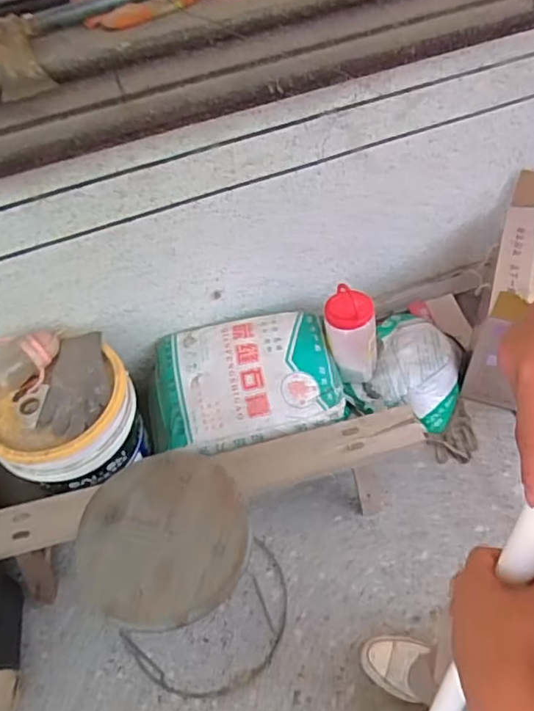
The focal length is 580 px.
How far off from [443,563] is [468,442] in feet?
0.989

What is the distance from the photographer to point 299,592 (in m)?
1.260

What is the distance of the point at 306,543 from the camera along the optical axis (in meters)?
1.311

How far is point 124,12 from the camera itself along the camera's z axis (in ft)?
2.655

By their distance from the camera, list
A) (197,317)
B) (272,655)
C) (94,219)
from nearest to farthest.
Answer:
1. (94,219)
2. (272,655)
3. (197,317)

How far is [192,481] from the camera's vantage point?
958 millimetres

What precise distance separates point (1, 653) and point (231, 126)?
3.426ft

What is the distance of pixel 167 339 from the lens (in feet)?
4.504

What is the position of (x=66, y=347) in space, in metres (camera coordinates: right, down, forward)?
(-0.411, -0.017, 1.185)

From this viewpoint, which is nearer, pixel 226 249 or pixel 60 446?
pixel 60 446

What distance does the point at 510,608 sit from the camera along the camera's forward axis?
1.265ft

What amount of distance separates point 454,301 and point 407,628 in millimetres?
878

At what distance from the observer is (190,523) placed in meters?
0.919

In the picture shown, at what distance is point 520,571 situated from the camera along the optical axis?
414mm

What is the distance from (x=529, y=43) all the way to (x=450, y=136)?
22.0 centimetres

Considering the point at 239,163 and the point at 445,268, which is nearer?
the point at 239,163

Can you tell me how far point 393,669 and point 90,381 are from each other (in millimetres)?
800

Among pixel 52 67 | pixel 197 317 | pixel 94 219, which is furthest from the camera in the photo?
pixel 197 317

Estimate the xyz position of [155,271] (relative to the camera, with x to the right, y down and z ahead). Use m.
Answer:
(-0.235, -0.177, 1.214)

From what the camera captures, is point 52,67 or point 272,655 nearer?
point 52,67

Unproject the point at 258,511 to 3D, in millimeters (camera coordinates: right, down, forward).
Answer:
(-19, 361, 1357)

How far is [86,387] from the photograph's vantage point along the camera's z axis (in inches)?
44.73

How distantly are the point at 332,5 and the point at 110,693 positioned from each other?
4.269ft
